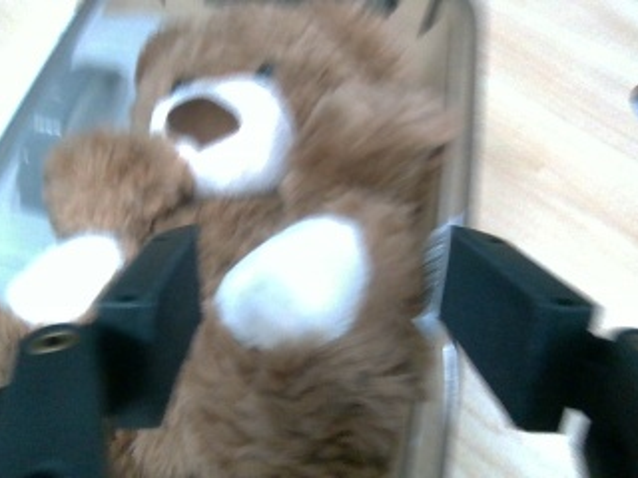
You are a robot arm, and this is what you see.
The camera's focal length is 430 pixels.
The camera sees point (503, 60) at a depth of 33.7 cm.
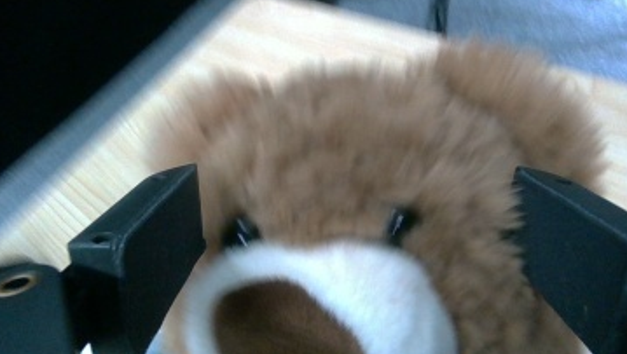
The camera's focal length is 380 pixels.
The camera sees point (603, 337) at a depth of 6.5 cm.
